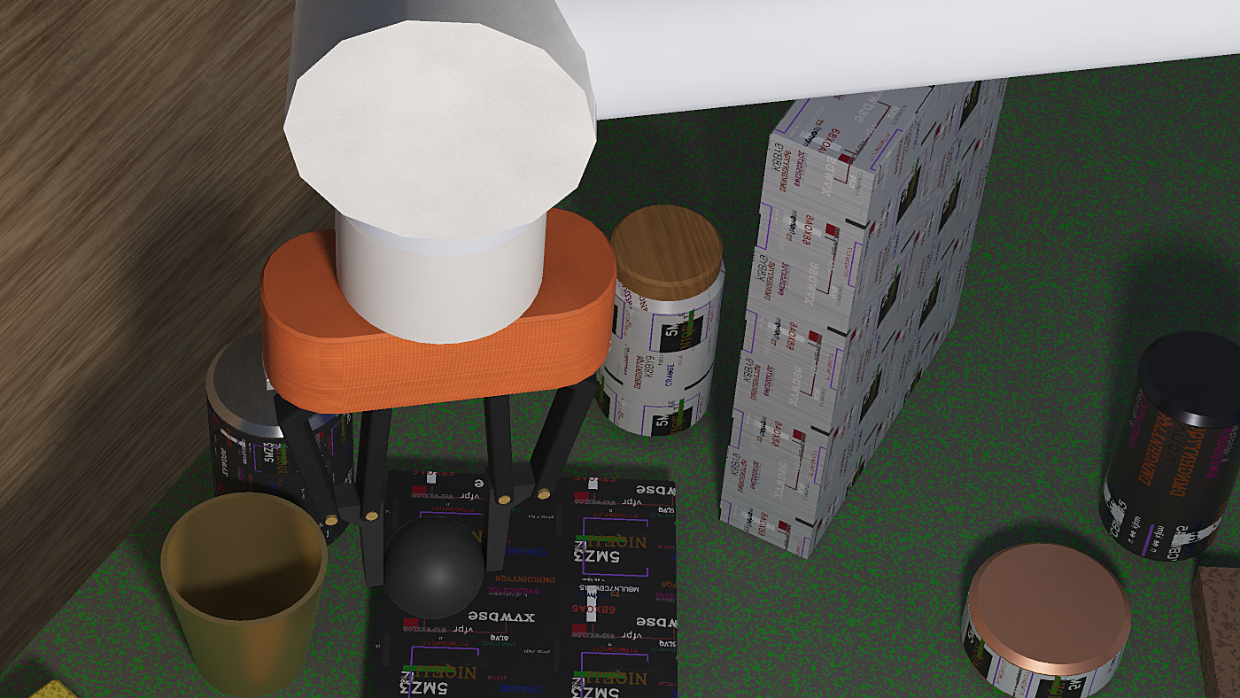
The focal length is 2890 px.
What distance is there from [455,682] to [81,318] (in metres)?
0.409

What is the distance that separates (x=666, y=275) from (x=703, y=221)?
4.5 cm

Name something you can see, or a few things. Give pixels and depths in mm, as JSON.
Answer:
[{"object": "jar", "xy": [662, 321], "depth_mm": 1519}, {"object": "can", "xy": [1045, 622], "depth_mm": 1487}]

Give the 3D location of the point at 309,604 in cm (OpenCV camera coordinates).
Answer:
(-15.3, 12.6, 142.3)

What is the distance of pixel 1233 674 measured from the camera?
58.44 inches

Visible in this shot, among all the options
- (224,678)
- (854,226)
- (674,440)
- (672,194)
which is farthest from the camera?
(672,194)

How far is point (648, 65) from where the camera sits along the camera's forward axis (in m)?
0.862

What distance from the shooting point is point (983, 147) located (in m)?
1.534

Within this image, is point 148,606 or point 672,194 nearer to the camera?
point 148,606

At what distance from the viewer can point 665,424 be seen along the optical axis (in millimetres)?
1585

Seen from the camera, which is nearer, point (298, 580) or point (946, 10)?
point (946, 10)

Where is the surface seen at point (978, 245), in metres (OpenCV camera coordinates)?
(0.212, -0.061, 1.708)

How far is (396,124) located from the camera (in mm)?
858

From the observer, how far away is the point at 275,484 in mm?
1476

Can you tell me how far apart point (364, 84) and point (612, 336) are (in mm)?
709

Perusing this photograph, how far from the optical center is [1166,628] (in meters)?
1.532

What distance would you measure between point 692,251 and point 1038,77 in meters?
0.384

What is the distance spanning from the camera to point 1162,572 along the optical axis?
5.107ft
